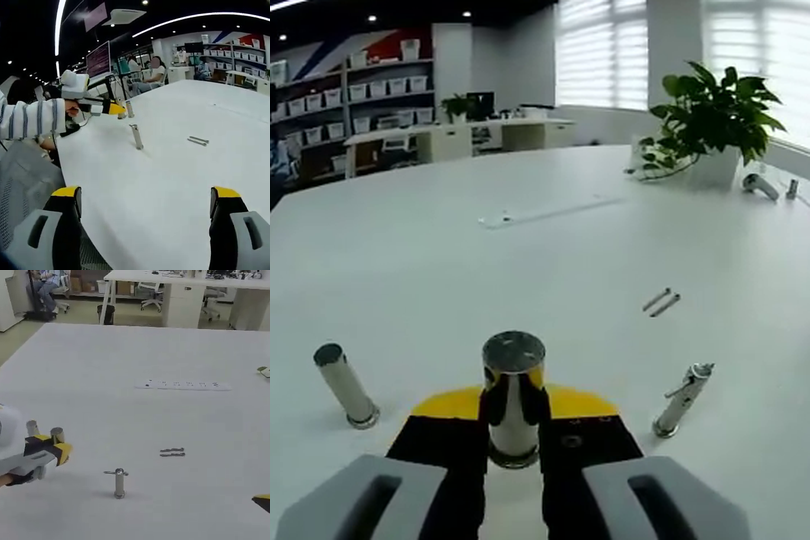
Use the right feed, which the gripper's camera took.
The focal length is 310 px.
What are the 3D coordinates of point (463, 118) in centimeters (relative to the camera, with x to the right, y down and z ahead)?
(-80.5, -164.9, 297.0)

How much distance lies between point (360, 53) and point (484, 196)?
4.984 meters

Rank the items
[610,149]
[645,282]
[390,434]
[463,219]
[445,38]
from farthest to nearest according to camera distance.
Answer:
[445,38] → [610,149] → [463,219] → [645,282] → [390,434]

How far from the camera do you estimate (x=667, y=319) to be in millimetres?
278

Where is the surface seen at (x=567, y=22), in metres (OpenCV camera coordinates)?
(0.478, -3.319, 3.160)

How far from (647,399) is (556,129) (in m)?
3.295

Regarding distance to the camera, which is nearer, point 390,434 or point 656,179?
point 390,434

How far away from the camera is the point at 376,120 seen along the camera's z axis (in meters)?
3.820

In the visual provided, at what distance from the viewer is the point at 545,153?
107.0 centimetres

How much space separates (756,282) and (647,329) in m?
0.204

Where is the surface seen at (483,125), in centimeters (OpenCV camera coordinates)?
(-55.3, -147.6, 285.4)

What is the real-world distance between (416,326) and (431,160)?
279.1 centimetres

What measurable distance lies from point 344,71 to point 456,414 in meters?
5.281

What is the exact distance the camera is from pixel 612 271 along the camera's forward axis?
1.156 feet

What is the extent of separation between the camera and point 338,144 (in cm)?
369.2

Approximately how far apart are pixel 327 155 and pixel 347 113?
0.732 m

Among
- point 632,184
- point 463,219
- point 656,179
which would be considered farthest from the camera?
point 656,179

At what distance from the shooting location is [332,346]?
14.5 cm

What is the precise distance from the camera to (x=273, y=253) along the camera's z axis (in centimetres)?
35.9

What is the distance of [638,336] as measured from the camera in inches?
10.17

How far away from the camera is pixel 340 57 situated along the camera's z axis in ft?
10.997

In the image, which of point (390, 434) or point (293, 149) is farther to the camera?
point (293, 149)

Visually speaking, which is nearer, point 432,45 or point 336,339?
point 336,339
